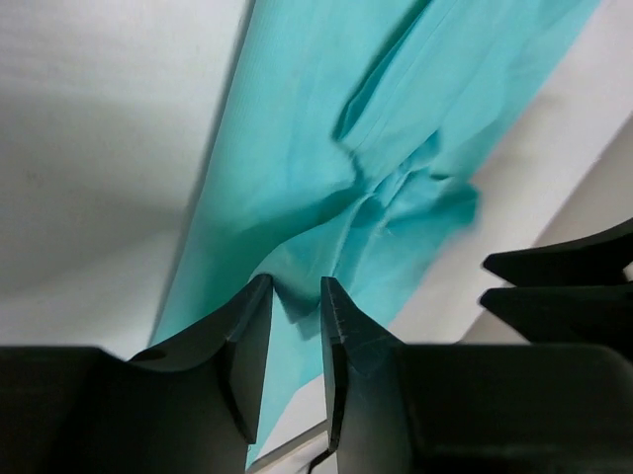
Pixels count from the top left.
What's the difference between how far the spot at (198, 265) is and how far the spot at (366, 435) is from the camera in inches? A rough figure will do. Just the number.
5

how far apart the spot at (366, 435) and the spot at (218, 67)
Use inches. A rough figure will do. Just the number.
5

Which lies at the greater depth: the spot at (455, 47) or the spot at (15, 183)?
spot at (455, 47)

